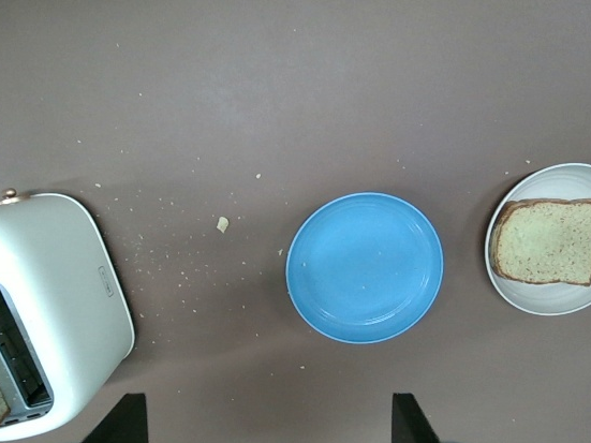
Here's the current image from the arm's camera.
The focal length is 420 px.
If I want the fingers aimed exactly at the blue plate at (x=364, y=261), how do I shift them without going forward (cm)? Leave out the unit. Use signs: + is right and down.

[9.6, -0.8]

Question for the scene: gripper goes 20 centimeters ahead in its facing direction — is the blue plate at (x=364, y=261) still beyond it?

Yes

If you want to line up with the white toaster at (x=38, y=293), is it a left or a right move?

left

Measured only along the gripper's pointing direction, how far away from the fingertips is the white toaster at (x=38, y=293) (cm)? Leave out the unit.

21.3

